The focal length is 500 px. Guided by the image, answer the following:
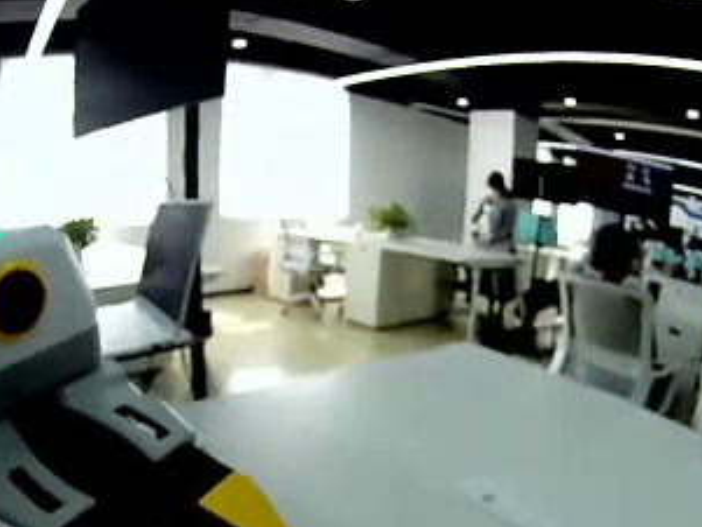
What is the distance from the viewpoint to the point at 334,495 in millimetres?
564

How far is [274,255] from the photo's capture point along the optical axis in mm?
4973

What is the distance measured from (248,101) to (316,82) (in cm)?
90.4

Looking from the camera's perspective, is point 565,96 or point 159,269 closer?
point 159,269

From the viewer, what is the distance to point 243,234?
5071 mm

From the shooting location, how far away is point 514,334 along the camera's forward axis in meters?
3.997

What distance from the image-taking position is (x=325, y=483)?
590 millimetres

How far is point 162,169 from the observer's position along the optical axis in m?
4.294

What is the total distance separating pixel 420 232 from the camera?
21.241 ft

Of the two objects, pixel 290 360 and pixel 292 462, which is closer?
pixel 292 462

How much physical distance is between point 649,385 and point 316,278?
3.394 metres

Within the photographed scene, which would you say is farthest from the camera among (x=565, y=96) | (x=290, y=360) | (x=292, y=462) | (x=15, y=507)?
(x=565, y=96)

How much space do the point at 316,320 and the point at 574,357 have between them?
2.713 meters

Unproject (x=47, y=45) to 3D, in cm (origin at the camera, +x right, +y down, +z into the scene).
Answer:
(-250.2, -213.6, 349.9)

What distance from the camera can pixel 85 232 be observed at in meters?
2.827

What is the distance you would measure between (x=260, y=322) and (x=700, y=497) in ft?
12.453

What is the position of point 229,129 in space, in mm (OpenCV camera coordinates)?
(-1175, -1412, 4835)

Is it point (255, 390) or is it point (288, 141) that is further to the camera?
point (288, 141)

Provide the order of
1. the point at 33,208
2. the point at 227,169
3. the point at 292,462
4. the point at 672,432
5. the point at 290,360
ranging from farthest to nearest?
the point at 227,169 > the point at 33,208 > the point at 290,360 > the point at 672,432 > the point at 292,462

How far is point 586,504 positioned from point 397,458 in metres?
0.286

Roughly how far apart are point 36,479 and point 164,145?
4.611m

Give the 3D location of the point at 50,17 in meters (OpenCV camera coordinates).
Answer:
(-1.924, -1.871, 2.672)

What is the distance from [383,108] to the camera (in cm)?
607.7
